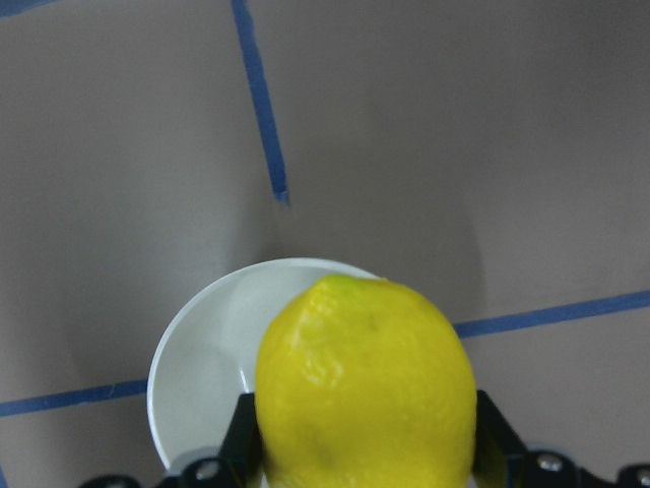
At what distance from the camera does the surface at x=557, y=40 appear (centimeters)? 25.0 cm
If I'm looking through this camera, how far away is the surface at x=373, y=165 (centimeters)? 27.0 cm
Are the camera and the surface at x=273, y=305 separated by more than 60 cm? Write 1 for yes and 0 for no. 0
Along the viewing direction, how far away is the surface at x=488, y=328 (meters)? 0.285 m
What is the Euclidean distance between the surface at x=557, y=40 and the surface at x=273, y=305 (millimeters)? 211 mm
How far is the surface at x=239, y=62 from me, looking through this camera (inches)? 10.3 in
